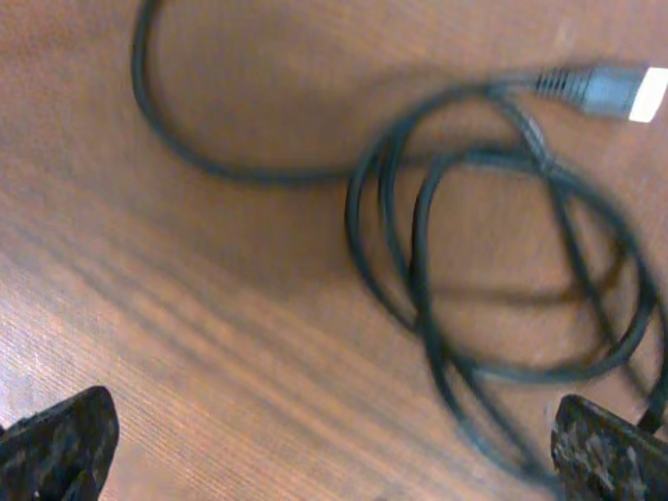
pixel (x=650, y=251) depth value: 19.5 cm
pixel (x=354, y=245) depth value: 19.9 cm
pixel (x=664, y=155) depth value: 20.6 cm
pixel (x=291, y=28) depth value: 22.9 cm
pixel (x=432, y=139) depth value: 21.1 cm
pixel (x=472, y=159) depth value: 20.7 cm
